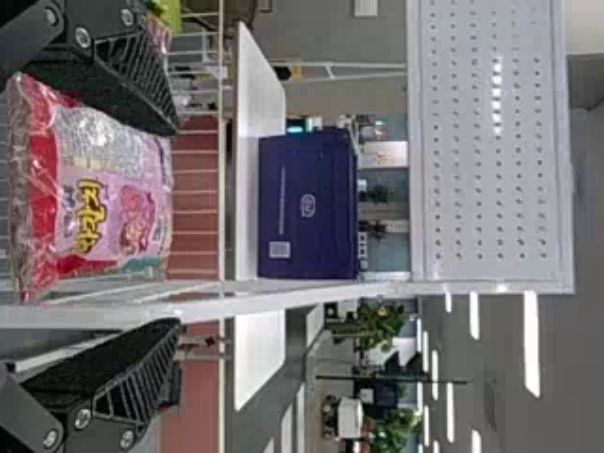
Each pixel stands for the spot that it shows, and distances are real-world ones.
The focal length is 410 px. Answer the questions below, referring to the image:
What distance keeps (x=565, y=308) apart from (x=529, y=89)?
10.688 feet

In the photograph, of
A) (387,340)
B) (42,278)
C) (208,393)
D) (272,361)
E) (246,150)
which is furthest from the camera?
(387,340)

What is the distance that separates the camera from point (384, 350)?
28.832 ft

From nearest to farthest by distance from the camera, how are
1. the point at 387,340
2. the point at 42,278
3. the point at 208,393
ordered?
the point at 42,278 → the point at 208,393 → the point at 387,340

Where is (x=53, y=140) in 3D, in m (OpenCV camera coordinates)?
(-0.193, -0.067, 0.336)

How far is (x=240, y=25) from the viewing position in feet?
4.30

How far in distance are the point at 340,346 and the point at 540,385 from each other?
5710 mm

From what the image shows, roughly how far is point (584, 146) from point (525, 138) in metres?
2.91

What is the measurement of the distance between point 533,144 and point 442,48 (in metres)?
0.16

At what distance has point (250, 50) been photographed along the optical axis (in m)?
1.40

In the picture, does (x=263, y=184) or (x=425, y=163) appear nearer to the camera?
(x=425, y=163)

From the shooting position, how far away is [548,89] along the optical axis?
1.562ft

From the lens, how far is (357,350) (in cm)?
888.8

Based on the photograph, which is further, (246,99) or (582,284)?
(582,284)

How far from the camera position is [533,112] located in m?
0.48

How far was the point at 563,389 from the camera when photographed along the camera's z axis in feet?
10.24

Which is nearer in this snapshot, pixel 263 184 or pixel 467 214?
pixel 467 214

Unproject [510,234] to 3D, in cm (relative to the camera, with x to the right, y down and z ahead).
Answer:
(25.2, 1.0, 47.4)

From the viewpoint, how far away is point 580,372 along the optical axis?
2.86 m

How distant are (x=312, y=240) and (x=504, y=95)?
940 millimetres

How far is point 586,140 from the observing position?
8.978 ft

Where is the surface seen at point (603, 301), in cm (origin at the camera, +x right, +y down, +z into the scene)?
(199.5, 49.6, 254.0)

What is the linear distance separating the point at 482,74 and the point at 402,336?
8891mm
